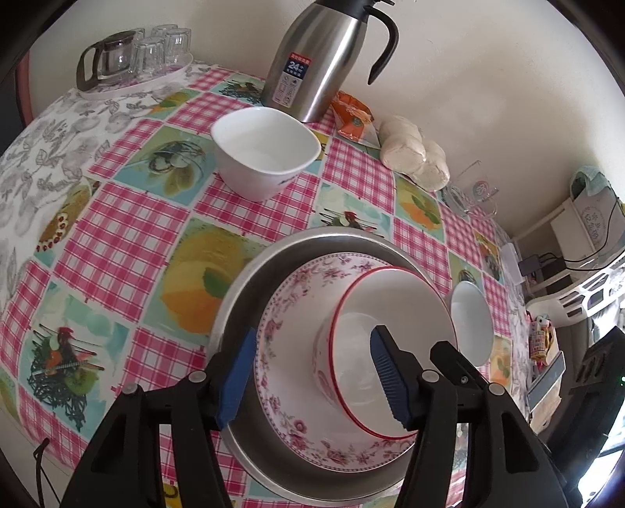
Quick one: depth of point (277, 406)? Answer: 14 centimetres
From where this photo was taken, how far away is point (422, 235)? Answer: 35 centimetres
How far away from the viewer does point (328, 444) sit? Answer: 14 centimetres
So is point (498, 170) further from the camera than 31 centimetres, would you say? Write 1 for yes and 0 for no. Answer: 1
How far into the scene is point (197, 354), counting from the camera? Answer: 17 centimetres
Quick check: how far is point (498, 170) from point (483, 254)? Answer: 27 centimetres
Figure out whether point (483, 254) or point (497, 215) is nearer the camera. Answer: Point (483, 254)
